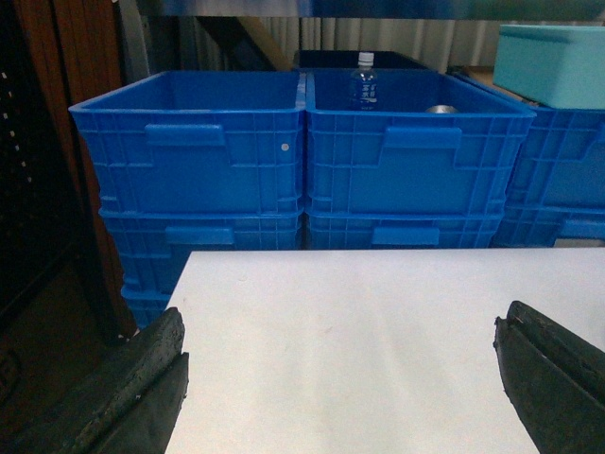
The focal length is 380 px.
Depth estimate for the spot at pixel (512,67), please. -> 639 millimeters
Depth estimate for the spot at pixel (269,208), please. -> 576 millimeters
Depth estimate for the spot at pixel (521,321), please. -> 94 millimeters
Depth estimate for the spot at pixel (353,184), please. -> 564 millimeters
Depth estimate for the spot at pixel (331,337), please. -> 441 millimeters
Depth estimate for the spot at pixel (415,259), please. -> 576 millimeters
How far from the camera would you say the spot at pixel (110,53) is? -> 825 millimeters
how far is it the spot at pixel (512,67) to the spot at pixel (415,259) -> 373 millimeters
